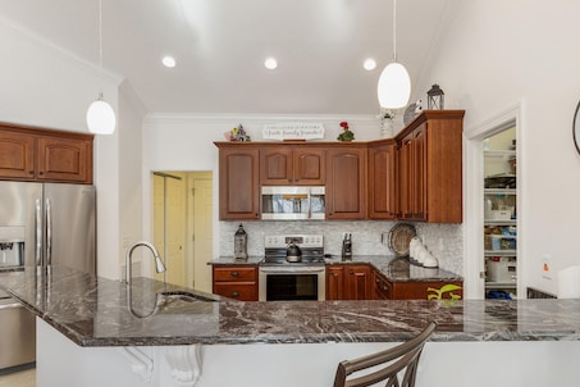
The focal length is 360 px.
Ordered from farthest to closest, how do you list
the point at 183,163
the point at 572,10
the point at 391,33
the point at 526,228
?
1. the point at 183,163
2. the point at 391,33
3. the point at 526,228
4. the point at 572,10

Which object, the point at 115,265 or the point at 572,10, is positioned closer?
the point at 572,10

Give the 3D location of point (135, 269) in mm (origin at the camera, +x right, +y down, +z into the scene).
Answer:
(-1931, 963, 4711)

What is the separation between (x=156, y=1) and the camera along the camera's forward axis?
3267 mm

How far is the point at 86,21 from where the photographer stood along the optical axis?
3.48 m

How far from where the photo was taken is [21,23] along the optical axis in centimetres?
350

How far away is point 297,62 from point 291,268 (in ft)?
7.54

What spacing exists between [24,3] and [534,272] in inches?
174

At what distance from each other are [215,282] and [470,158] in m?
2.97

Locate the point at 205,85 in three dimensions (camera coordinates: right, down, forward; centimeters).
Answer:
(-98, -127, 436)

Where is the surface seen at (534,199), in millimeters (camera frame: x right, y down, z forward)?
(1458, 34, 2037)

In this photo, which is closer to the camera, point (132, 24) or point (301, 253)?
point (132, 24)

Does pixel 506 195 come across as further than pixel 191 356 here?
Yes

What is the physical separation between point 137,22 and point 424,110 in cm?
275

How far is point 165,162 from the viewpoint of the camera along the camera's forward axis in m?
4.94

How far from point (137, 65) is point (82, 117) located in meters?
0.79

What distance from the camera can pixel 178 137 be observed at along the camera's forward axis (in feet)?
16.2

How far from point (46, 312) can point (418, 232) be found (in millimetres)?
3768

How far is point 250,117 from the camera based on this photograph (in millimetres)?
4854

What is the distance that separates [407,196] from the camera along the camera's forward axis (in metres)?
3.67

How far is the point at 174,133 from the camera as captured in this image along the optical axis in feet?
16.2

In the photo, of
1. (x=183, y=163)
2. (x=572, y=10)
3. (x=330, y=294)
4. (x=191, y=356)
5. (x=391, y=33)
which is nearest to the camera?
(x=191, y=356)

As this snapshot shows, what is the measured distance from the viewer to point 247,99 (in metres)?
4.56
